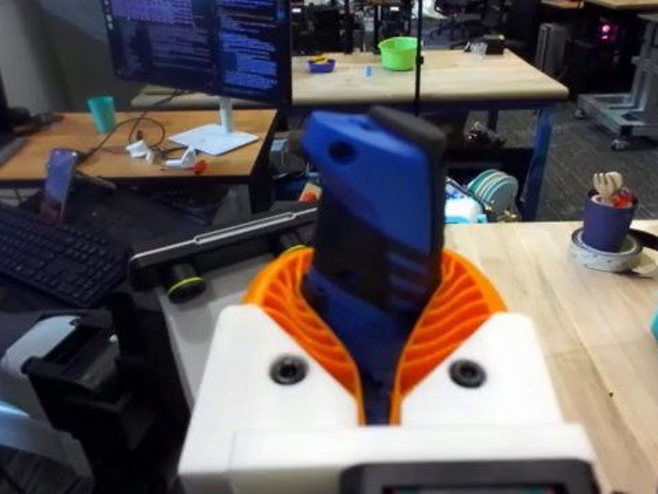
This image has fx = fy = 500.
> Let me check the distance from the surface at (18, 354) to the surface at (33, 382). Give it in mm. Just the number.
25
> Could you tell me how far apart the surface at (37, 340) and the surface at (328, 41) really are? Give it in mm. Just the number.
3176
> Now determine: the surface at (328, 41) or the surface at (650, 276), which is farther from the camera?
surface at (328, 41)
